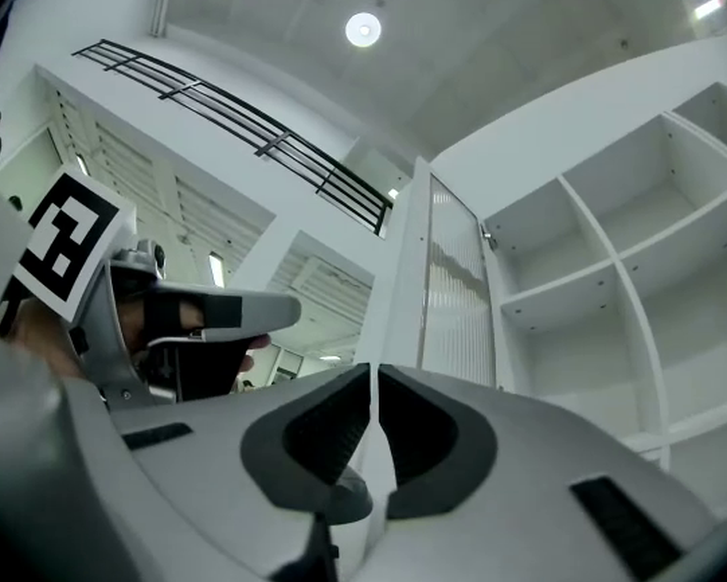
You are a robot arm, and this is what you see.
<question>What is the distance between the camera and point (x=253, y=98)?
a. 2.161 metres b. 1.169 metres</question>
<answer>a. 2.161 metres</answer>
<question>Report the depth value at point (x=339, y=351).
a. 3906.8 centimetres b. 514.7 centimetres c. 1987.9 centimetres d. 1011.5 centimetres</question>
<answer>b. 514.7 centimetres</answer>
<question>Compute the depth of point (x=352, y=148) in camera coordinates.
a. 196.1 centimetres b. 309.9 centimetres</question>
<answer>b. 309.9 centimetres</answer>
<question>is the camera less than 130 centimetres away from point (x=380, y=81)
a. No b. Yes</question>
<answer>a. No</answer>
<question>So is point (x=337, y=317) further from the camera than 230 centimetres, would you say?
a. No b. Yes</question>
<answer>b. Yes</answer>
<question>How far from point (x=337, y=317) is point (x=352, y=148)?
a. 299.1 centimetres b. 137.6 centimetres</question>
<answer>a. 299.1 centimetres</answer>
